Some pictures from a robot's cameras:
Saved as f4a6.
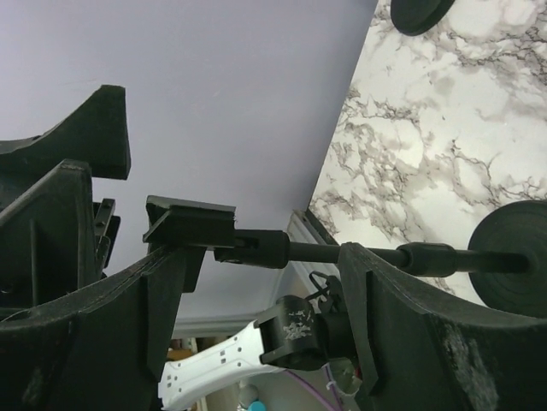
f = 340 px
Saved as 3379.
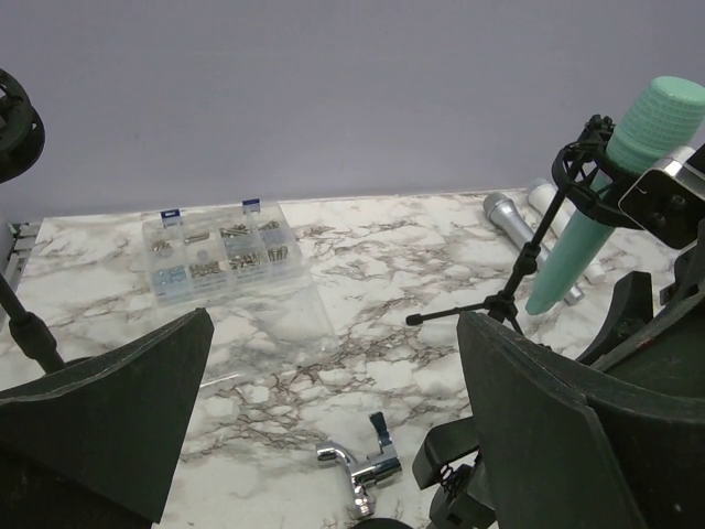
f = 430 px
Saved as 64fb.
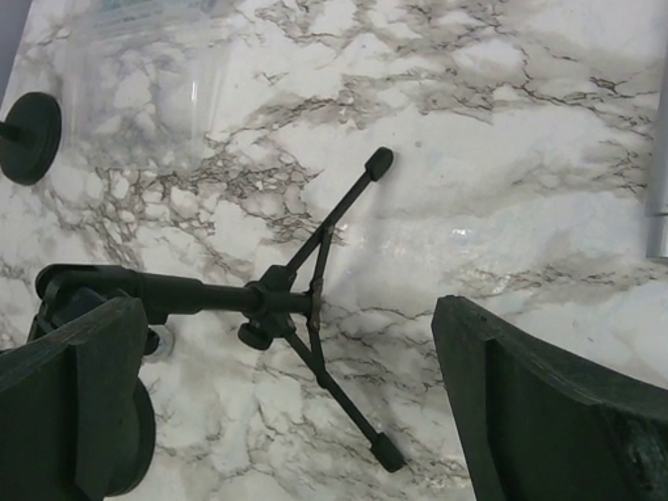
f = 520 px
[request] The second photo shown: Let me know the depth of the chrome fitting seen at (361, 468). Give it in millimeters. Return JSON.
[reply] {"estimate_mm": 425}
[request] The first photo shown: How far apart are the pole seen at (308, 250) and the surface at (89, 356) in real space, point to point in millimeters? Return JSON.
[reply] {"estimate_mm": 144}
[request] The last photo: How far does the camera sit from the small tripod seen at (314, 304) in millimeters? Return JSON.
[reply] {"estimate_mm": 341}
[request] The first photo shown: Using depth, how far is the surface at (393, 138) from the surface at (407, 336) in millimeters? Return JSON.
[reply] {"estimate_mm": 426}
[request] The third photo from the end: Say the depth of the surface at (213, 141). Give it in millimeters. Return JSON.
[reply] {"estimate_mm": 590}
